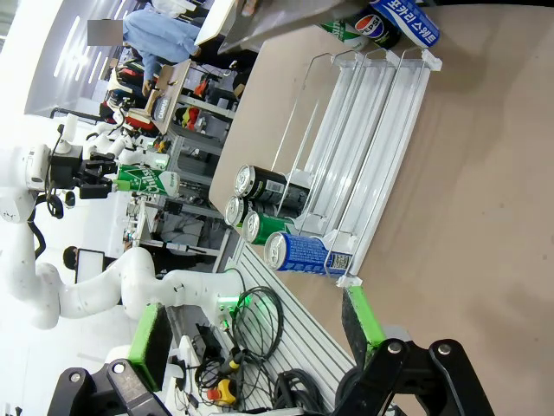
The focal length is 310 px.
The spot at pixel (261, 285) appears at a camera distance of 0.956 m.
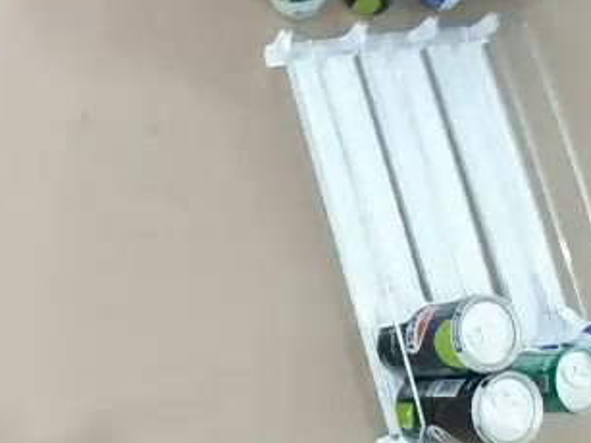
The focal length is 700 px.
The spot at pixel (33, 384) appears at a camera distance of 0.502 m.
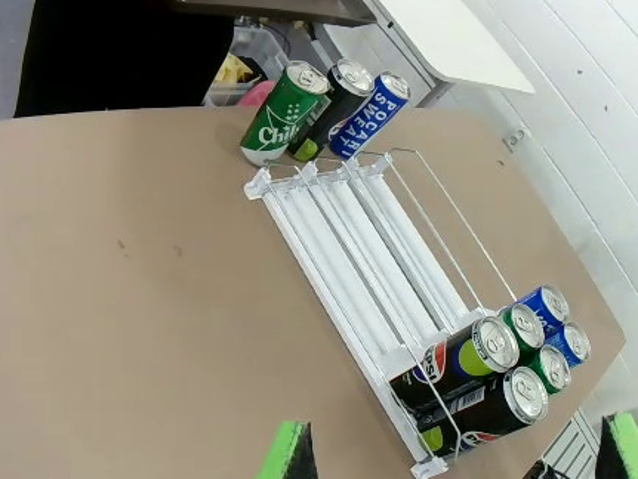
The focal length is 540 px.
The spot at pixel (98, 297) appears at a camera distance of 0.444 m.
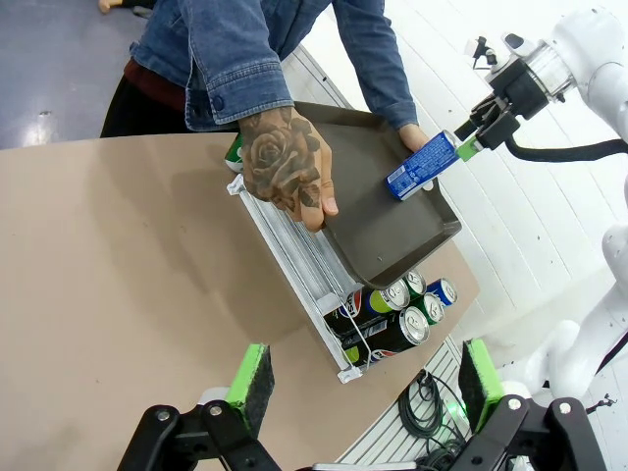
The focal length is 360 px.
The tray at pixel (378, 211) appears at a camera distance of 0.520 m.
